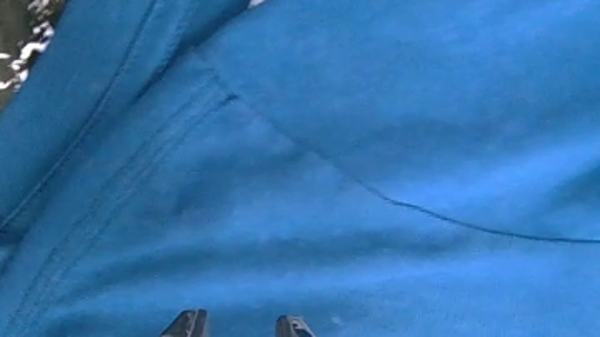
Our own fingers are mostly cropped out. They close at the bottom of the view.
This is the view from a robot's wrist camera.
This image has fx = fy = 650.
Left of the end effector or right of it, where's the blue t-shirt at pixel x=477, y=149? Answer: right
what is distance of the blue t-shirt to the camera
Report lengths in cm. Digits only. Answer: 19.1
